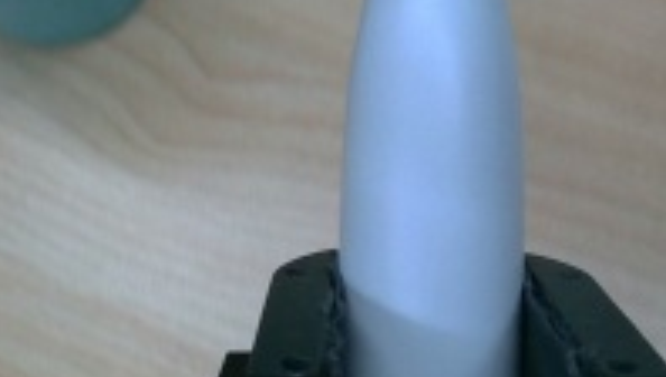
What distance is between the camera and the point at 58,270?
0.669 ft

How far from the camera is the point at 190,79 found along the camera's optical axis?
225mm

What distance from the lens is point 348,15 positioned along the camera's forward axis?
0.739ft

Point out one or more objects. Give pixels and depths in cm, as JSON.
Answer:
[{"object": "toothbrush", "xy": [432, 281], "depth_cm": 8.9}]

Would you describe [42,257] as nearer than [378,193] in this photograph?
No

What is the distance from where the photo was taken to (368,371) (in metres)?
0.09

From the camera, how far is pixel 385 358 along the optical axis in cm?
8.9

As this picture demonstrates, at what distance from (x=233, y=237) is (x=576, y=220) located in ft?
0.30

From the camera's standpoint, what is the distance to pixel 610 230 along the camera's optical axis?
183 mm

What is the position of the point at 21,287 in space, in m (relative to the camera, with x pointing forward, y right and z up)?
(0.204, -0.086, -0.028)

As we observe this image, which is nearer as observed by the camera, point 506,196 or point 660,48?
point 506,196

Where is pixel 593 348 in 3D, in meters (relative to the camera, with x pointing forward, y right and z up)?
(0.076, 0.028, -0.017)

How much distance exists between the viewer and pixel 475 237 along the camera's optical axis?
3.55 inches

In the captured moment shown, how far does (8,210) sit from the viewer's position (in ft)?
0.71

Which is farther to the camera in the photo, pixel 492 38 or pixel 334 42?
pixel 334 42

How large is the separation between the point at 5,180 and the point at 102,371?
0.07 metres

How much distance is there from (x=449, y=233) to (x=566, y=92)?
0.13 metres
